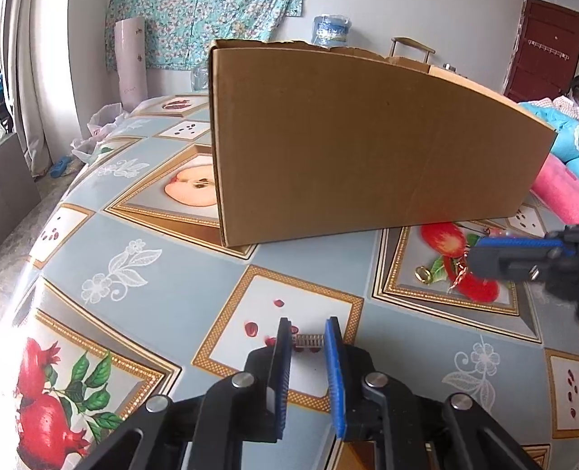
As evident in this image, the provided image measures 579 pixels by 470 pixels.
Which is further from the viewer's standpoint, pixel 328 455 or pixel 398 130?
pixel 398 130

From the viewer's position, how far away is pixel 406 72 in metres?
0.108

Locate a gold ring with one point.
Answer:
(423,273)

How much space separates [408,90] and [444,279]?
11.7 centimetres

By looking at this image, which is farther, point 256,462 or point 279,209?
point 279,209

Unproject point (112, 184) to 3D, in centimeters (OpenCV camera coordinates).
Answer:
(-16.3, -5.0, 21.6)

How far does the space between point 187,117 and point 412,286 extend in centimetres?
35.5

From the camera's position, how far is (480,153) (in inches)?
6.03

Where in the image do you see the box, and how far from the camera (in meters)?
(372, 151), 0.138 meters

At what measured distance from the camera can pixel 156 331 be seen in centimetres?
12.0

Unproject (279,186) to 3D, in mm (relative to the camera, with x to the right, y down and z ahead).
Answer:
(-5, -25, 143)

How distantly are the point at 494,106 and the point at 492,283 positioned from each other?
122 mm

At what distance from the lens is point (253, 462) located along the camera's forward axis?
8.0cm

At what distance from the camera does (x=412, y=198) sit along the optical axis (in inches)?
6.73

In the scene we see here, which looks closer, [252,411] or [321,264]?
[252,411]

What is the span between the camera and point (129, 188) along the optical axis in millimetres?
210

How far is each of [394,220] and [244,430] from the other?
162mm

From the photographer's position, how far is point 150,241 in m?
0.165

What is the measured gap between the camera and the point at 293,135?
0.406 feet

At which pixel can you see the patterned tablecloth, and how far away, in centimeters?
(168, 283), 14.3 centimeters
